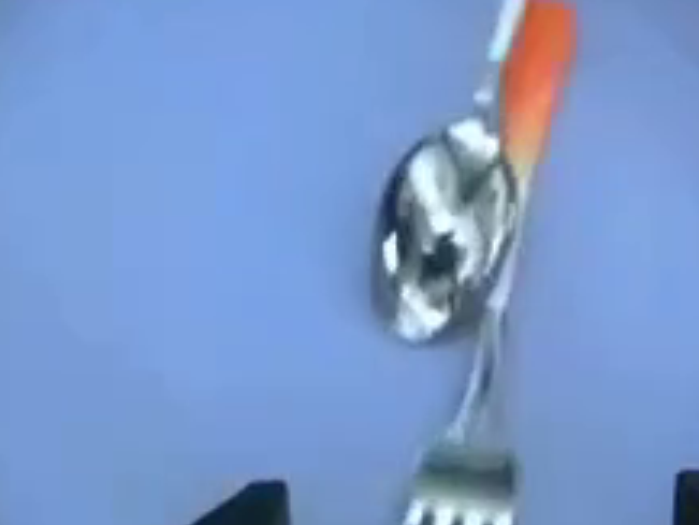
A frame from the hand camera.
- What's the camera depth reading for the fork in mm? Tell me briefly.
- 229 mm, roughly.
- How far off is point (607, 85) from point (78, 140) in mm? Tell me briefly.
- Roughly 147 mm.
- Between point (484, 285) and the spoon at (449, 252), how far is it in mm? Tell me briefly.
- 12 mm
